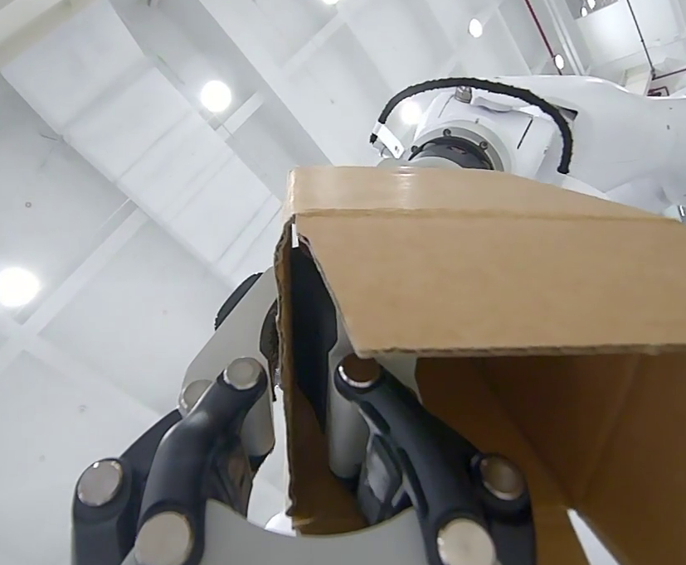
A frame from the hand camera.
Q: Camera-to-point at x=109, y=47 range in cm? Number only.
A: 254
Q: Could you estimate how far the point at x=29, y=378 is from the camera in cm? Number only.
A: 259
Q: I need to know: is the point at x=194, y=4 over 540 cm from the camera?
A: no
Q: Estimate the real-world distance between the point at x=65, y=384 and the point at x=246, y=4. Answer in cm. Number only.
A: 343
Q: Between the point at x=109, y=47 and the point at x=162, y=379, what's the distance in cm? Number only.
A: 239
Q: For this image, determine the depth of the point at x=246, y=4. Answer in cm. Number only.
A: 336
Q: How far from the camera would you say the point at x=162, y=379 is in cm? Number only.
A: 298
